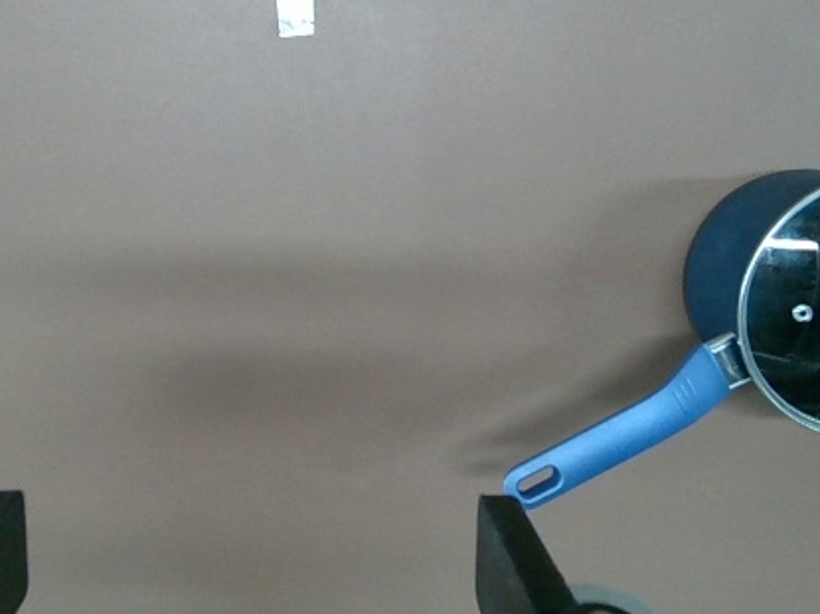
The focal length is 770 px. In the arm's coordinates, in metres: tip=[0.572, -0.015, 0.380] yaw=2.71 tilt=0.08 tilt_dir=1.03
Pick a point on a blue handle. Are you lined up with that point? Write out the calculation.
Blue handle: at (702, 383)
Spot straight below the gripper: (292, 216)
Offset right in the image ≈ 0.257 m
Offset up in the image ≈ -0.096 m
Image right, in the arm's axes = (cos(yaw), sin(yaw)) = (cos(2.71), sin(2.71)) = (-0.908, 0.418)
Image up, in the arm's axes = (-sin(yaw), cos(yaw)) = (-0.418, -0.908)
Move = offset right × image right + offset up × image up = 0.257 × (-0.908, 0.418) + (-0.096) × (-0.418, -0.908) = (-0.193, 0.195) m
New position = tip + move = (0.572, -0.015) + (-0.193, 0.195) = (0.379, 0.180) m
Distance to move = √((-0.193)² + 0.195²) = 0.274 m
Lined up (within 0.02 m)? 0.274 ≥ 0.02, so no
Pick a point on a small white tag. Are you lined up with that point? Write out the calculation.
Small white tag: at (293, 4)
Spot straight below the gripper: (292, 216)
Offset right in the image ≈ 0.003 m
Offset up in the image ≈ 0.147 m
Image right, in the arm's axes = (cos(yaw), sin(yaw)) = (cos(2.71), sin(2.71)) = (-0.908, 0.418)
Image up, in the arm's axes = (-sin(yaw), cos(yaw)) = (-0.418, -0.908)
Move = offset right × image right + offset up × image up = 0.003 × (-0.908, 0.418) + 0.147 × (-0.418, -0.908) = (-0.064, -0.132) m
New position = tip + move = (0.572, -0.015) + (-0.064, -0.132) = (0.508, -0.147) m
Distance to move = √((-0.064)² + (-0.132)²) = 0.147 m
Lined up (within 0.02 m)? 0.147 ≥ 0.02, so no
